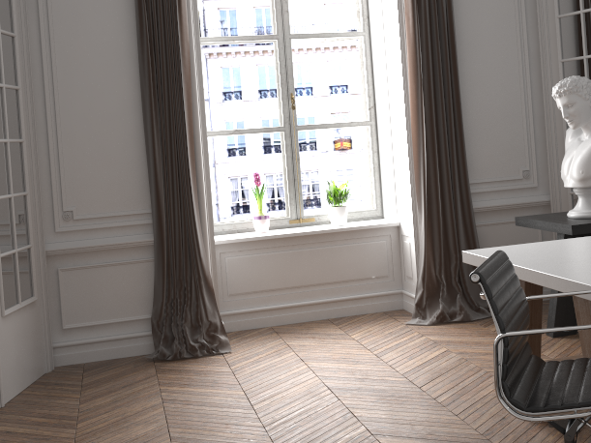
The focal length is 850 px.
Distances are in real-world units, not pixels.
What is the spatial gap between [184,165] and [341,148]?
4.14 meters

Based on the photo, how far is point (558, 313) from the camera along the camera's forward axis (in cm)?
546

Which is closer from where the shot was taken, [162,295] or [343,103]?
[162,295]

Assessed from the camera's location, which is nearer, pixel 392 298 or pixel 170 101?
pixel 170 101

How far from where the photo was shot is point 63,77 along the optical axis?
19.0 ft

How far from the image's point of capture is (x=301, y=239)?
21.6 feet

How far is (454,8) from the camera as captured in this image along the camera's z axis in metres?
6.33

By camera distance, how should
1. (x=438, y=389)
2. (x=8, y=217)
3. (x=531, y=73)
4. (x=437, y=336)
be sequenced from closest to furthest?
(x=438, y=389)
(x=8, y=217)
(x=437, y=336)
(x=531, y=73)

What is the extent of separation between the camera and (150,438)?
4268mm

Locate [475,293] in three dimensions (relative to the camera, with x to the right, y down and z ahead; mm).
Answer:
(1336, 534, 6343)

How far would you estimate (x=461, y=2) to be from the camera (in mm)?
6343

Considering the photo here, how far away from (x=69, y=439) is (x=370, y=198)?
351 centimetres

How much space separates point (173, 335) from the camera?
19.4ft

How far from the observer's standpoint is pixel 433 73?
6.25 metres

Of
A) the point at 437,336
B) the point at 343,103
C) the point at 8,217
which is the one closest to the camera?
the point at 8,217

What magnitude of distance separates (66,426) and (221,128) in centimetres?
542

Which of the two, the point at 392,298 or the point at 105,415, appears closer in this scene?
the point at 105,415

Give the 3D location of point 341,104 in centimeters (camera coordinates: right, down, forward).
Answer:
(53, -134, 975)

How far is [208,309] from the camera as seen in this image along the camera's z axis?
234 inches

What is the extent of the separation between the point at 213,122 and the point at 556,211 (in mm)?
4369

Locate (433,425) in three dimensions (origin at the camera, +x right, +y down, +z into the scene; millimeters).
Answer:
(650, 950, 4067)

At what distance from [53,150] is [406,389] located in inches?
112

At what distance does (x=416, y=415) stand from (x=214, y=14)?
20.8 ft
